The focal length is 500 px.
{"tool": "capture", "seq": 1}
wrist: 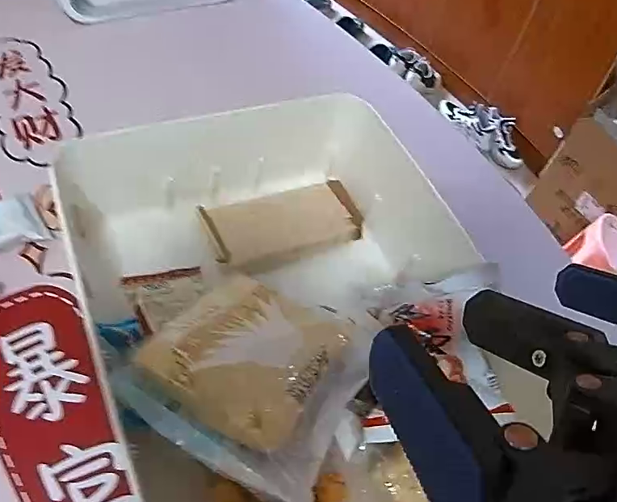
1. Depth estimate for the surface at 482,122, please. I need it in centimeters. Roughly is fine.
173 cm
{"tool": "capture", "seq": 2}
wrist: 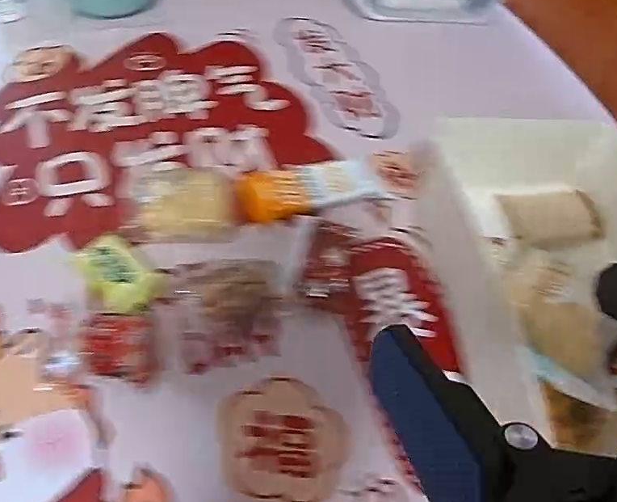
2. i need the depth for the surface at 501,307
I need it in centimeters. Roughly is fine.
31 cm
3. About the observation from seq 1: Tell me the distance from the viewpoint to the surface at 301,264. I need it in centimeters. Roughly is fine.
38 cm
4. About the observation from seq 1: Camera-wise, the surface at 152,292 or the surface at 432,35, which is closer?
the surface at 152,292
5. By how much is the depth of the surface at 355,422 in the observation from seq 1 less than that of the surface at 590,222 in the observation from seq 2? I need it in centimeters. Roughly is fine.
15 cm
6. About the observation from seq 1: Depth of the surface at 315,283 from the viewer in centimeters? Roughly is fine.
38 cm
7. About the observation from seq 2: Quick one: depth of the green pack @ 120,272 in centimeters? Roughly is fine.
34 cm
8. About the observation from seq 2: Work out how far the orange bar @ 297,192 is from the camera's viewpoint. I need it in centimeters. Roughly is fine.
41 cm
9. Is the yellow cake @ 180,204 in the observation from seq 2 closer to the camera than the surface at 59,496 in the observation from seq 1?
no
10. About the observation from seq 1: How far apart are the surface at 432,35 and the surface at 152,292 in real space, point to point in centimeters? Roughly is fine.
189 cm
